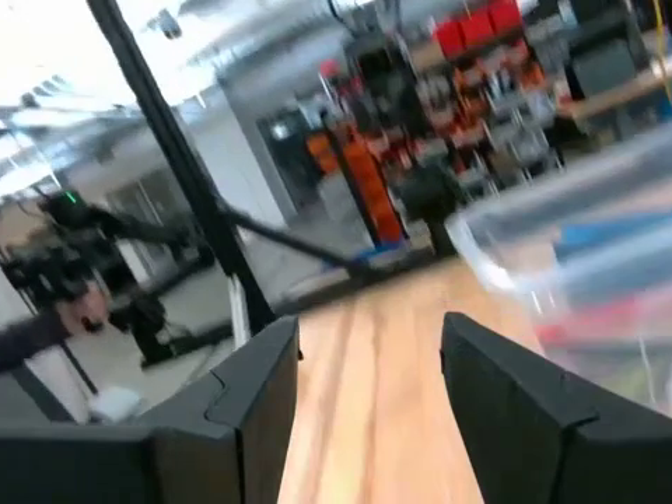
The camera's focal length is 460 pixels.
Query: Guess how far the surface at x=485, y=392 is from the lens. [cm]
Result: 8.2 cm or so.
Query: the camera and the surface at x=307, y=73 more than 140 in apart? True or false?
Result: true
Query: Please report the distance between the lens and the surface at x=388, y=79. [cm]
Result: It's roughly 60.9 cm from the lens.
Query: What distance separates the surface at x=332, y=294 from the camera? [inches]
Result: Its depth is about 31.2 in.
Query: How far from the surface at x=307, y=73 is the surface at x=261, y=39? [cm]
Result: approx 57.2 cm
